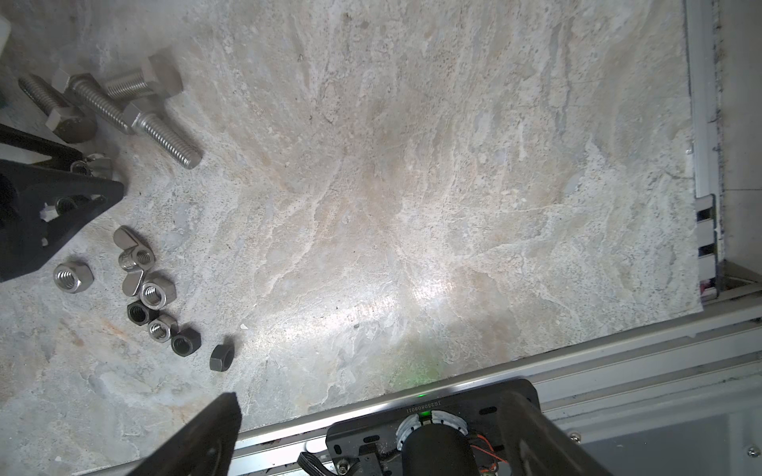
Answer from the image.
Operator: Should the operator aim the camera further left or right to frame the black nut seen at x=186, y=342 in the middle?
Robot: left
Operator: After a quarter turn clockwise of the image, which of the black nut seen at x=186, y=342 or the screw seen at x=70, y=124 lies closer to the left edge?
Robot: the black nut
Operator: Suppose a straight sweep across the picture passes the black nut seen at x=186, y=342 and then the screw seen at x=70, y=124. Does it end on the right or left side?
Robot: left
